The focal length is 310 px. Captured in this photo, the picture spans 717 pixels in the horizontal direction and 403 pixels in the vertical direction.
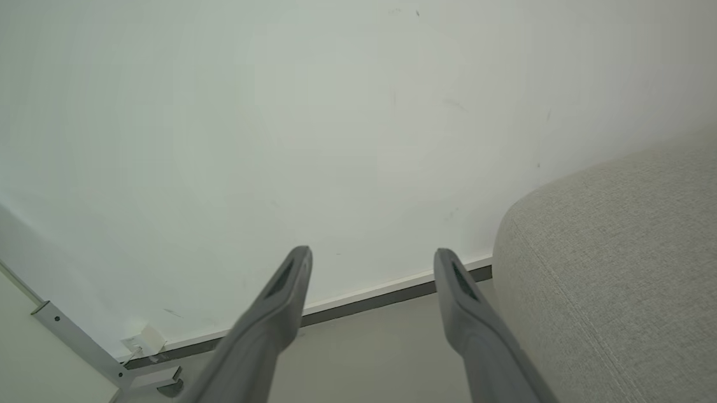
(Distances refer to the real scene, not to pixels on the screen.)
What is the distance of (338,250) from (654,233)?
60.7 centimetres

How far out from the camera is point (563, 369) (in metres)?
0.24

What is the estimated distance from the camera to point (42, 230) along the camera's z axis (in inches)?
32.15

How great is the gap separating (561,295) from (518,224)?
0.13m

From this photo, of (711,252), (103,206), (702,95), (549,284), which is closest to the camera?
(711,252)

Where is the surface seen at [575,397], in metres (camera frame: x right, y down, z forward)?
(0.176, 0.159, 0.221)

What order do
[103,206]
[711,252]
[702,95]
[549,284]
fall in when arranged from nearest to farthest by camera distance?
[711,252]
[549,284]
[702,95]
[103,206]

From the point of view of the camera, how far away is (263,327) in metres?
0.08

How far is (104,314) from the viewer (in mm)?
932

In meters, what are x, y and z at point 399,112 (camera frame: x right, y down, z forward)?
(0.078, -0.170, 0.614)

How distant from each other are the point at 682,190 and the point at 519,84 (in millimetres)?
361

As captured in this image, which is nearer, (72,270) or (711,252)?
(711,252)

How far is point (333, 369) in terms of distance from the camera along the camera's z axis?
70.6 centimetres

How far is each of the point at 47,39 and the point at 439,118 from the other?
76.4cm

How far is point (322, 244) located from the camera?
756 millimetres

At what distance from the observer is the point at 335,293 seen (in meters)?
0.82

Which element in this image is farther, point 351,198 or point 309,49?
point 351,198

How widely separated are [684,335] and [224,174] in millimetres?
747

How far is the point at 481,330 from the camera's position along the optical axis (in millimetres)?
71

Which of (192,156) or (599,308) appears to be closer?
(599,308)

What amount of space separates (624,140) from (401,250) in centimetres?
51.5

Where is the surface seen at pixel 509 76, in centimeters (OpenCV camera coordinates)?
(27.1, -22.5, 56.8)

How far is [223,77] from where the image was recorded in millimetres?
618
